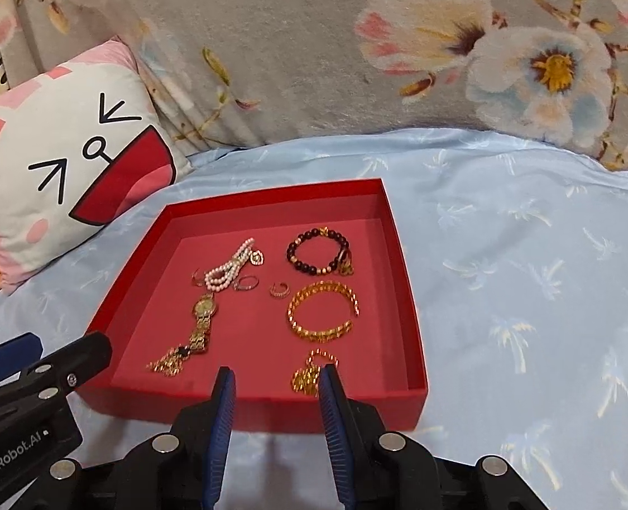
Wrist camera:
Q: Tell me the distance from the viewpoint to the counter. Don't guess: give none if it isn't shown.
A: none
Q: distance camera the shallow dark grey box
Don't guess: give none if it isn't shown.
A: none
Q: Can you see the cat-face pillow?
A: yes
